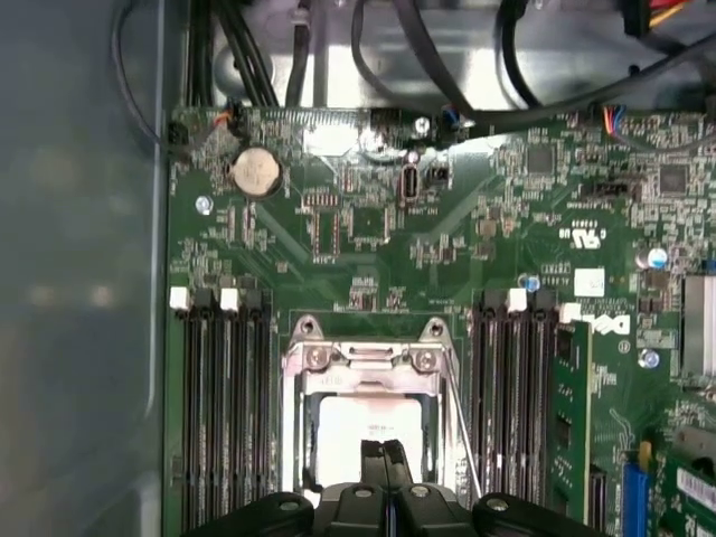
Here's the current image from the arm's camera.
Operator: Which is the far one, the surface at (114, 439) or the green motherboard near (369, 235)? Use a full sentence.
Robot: Of the two, the surface at (114, 439) and the green motherboard near (369, 235), the farther is the green motherboard near (369, 235).
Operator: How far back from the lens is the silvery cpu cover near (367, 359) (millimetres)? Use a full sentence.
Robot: Relative to the camera, the silvery cpu cover near (367, 359) sits at a depth of 187 millimetres.
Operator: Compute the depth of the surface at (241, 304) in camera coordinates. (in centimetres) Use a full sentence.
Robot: The distance from the camera to the surface at (241, 304) is 18.4 centimetres.
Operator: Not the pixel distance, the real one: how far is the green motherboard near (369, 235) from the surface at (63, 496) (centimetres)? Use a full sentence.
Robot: The distance of the green motherboard near (369, 235) from the surface at (63, 496) is about 14.0 centimetres.
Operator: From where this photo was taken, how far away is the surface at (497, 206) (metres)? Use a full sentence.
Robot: The surface at (497, 206) lies at roughly 0.192 metres from the camera.
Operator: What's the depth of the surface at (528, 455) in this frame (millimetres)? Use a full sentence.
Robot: From the viewpoint of this photo, the surface at (528, 455) is 189 millimetres away.
